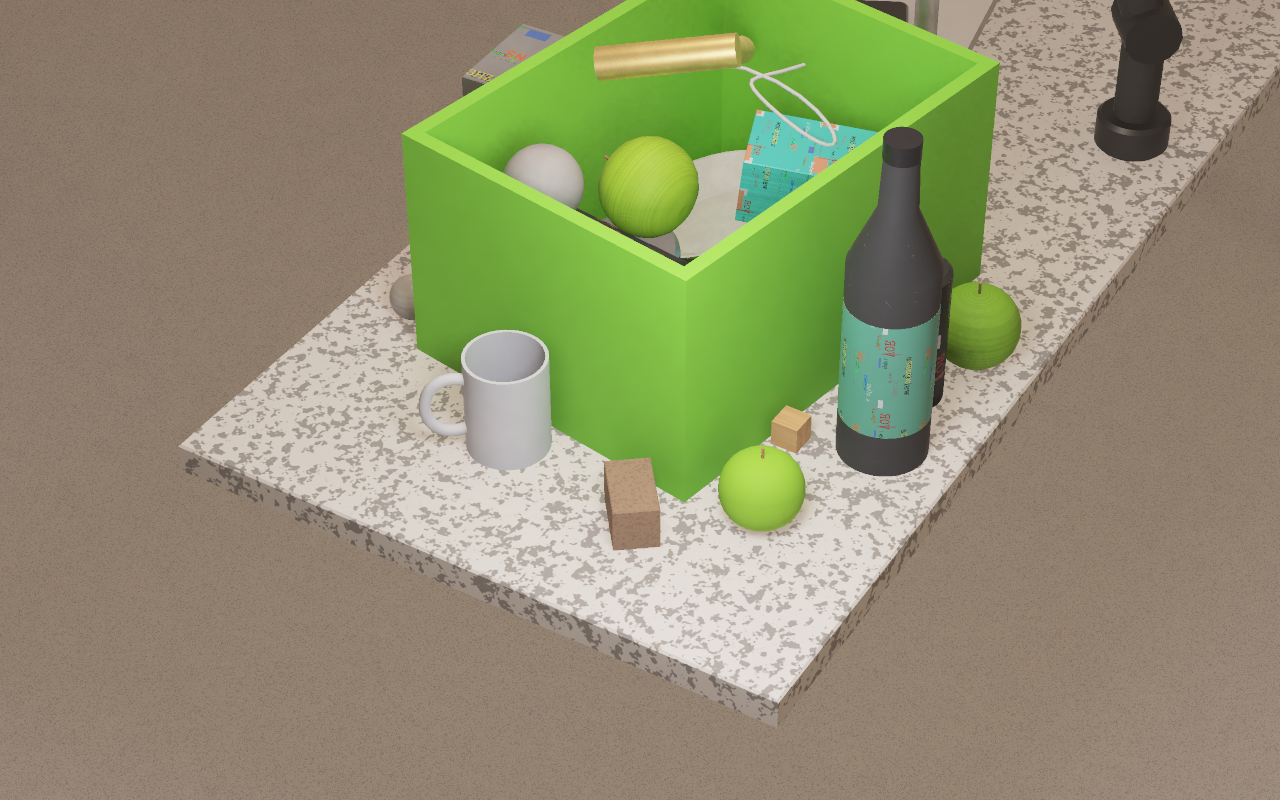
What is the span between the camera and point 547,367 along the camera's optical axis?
212.9cm

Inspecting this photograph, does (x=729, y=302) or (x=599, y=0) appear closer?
(x=729, y=302)

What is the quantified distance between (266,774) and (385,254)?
0.97 m

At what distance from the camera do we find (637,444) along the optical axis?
213.6cm

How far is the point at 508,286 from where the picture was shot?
214.9 cm

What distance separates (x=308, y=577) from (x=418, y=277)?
104.5 cm

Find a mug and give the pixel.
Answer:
(499,400)

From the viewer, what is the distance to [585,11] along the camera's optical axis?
4.20m

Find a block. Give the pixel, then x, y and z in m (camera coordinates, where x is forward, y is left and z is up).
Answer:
(791, 429), at (2.164, -0.122, -0.024)

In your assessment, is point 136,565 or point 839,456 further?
point 136,565

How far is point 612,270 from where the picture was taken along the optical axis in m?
2.05

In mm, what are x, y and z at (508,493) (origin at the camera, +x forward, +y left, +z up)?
(2141, 105, -75)

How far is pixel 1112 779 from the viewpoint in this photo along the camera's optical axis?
294.8cm

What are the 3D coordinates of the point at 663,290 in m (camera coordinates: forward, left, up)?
(2.016, -0.018, 0.082)

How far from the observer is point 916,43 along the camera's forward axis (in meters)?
2.26

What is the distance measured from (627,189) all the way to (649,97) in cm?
26.3

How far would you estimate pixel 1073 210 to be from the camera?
2438 mm

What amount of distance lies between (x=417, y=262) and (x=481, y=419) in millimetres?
165

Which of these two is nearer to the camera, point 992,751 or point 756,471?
point 756,471
